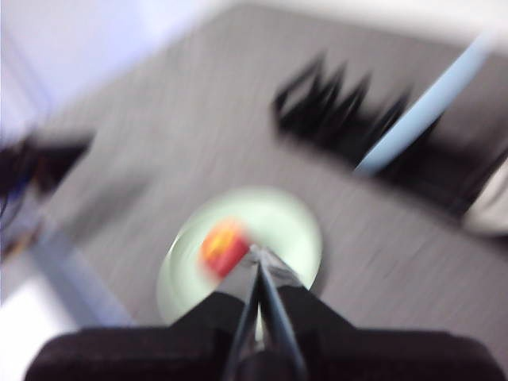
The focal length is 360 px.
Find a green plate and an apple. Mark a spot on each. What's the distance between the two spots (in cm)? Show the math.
Green plate: at (277, 218), depth ≈ 51.1 cm
Apple: at (223, 245), depth ≈ 42.0 cm
Gap across the image ≈ 7.2 cm
Depth gap = 51.1 - 42.0 = 9.1 cm
Distance = √(gap across the image² + depth gap²) = √(7.2² + 9.1²) = 11.6 cm
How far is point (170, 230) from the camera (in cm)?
52.7
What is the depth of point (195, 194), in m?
0.57
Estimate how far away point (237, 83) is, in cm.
75.3
